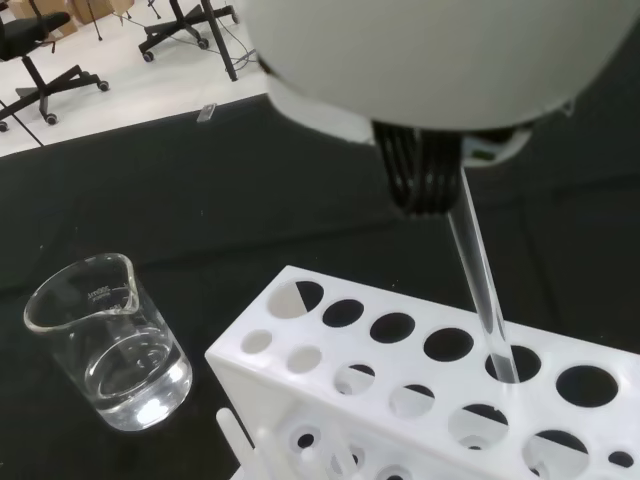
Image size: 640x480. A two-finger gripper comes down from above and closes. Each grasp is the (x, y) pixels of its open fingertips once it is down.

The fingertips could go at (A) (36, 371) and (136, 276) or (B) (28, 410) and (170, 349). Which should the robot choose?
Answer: A

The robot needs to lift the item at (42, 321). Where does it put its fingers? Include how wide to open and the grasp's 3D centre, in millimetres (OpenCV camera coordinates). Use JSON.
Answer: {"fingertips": [[33, 367], [164, 283]], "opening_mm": 90, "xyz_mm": [-138, 52, 383]}

